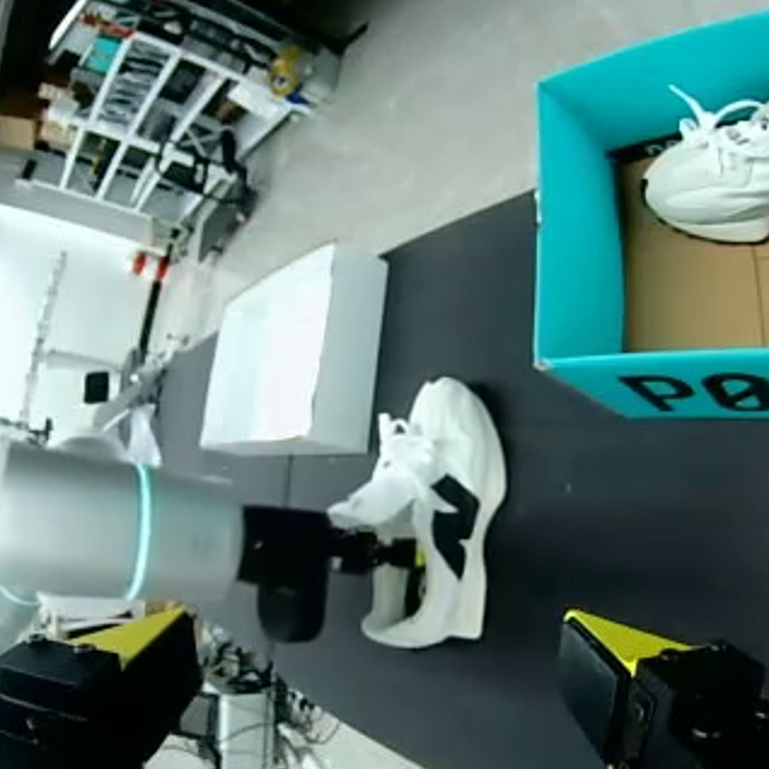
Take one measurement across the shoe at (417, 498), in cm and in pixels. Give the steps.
Physical size ≈ 27.9 cm
Edges: (393, 643), (437, 381)
Apparent size = √((437 − 393)² + (643 − 381)²) = 266 px
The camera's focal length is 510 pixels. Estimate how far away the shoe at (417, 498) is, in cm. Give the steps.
Distance from the camera = focal length × physical size ÷ apparent size = 510 × 27.9 ÷ 266 = 53.5 cm
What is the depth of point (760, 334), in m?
0.338
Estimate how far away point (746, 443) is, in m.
0.344
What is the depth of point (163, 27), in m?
2.179
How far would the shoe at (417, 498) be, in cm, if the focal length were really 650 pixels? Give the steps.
Distance from the camera = focal length × physical size ÷ apparent size = 650 × 27.9 ÷ 266 = 68.2 cm
